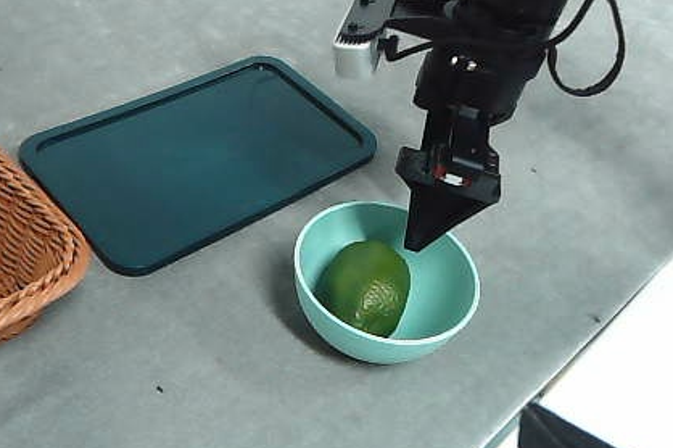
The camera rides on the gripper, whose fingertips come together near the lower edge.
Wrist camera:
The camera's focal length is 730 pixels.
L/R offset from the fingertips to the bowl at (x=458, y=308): right by 13 cm
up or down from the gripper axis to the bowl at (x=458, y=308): down
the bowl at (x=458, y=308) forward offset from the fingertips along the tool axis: 33 cm
